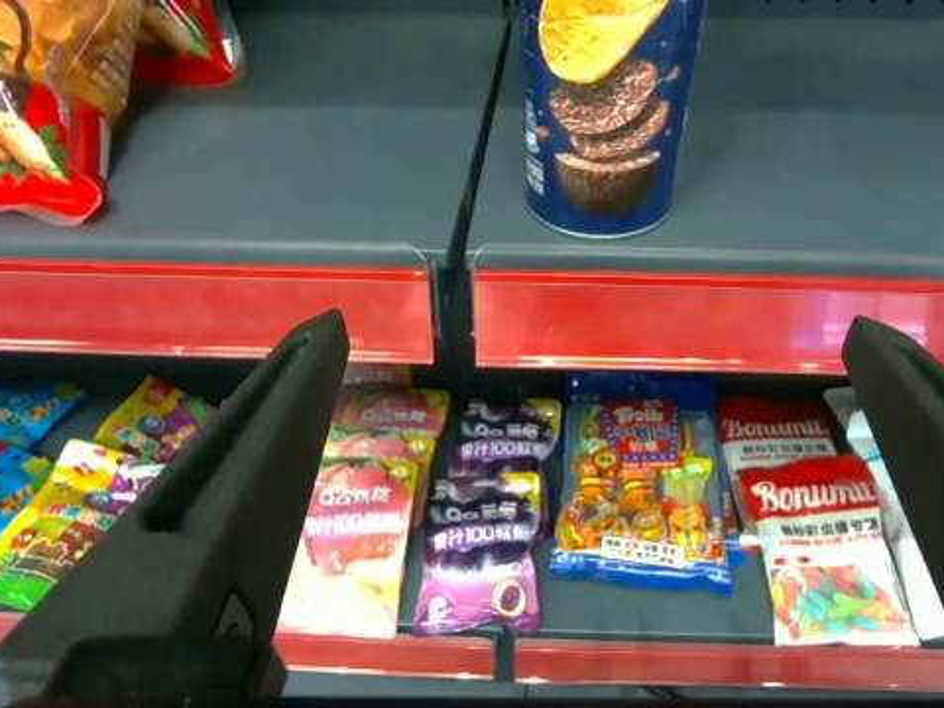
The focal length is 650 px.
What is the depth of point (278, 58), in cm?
40.9
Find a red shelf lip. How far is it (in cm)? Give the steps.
Pixel: (559, 317)
Edge pixels: (826, 372), (829, 278)
Size in the image = √((829 − 826)² + (372 − 278)²) = 94 px
Physical size ≈ 3.9 cm
Depth = focal length × physical size / size in the image = 650 × 3.9 / 94 = 27.0 cm
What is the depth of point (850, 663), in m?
0.574
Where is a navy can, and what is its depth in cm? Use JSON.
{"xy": [606, 48], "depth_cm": 21.7}
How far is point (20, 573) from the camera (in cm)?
64.0
